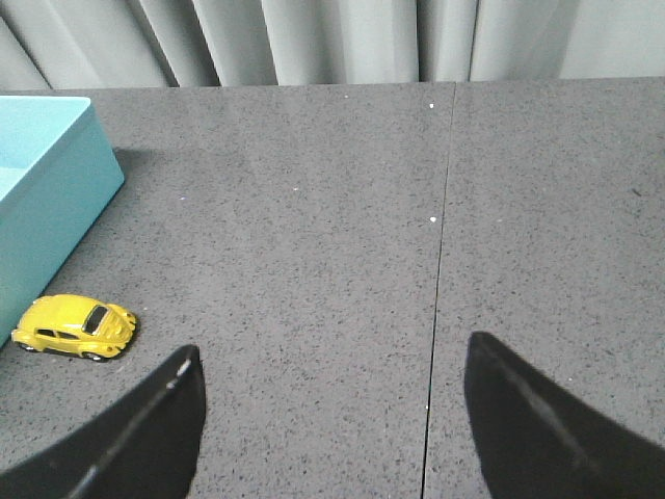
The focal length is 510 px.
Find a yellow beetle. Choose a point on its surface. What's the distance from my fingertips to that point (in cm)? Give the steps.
Where the fingertips would meet: pixel (342, 378), depth ≈ 11.7 cm
Yellow beetle: pixel (88, 327), depth ≈ 41.0 cm
Forward = object depth − fingertip depth = 41.0 − 11.7 = 29.3 cm
Right of the fingertips ≈ -19.4 cm
Down from the fingertips ≈ 4.0 cm
Total distance = √(forward² + right² + down²) = √(29.3² + (-19.4)² + 4.0²) = 35.4 cm
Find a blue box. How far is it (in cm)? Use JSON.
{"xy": [60, 174], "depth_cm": 48.1}
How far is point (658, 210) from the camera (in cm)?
44.6
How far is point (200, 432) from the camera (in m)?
0.106
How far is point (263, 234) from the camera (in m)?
0.496
